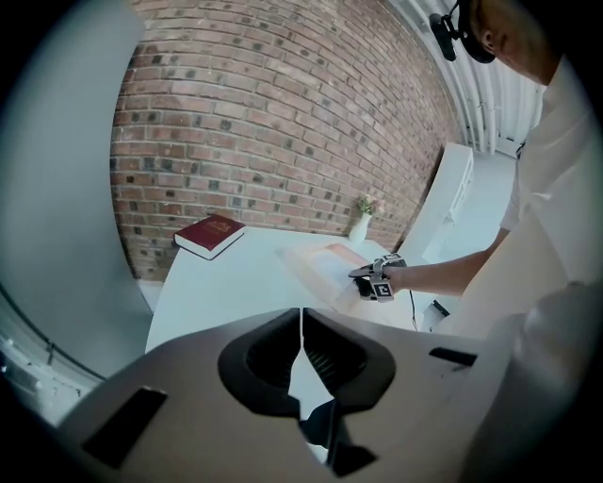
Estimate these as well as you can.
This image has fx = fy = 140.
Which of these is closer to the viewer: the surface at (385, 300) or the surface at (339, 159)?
the surface at (385, 300)
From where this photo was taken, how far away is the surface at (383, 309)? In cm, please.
45.2 centimetres
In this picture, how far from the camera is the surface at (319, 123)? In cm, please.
56.5 centimetres
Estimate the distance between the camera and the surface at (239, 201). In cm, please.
61.5 centimetres
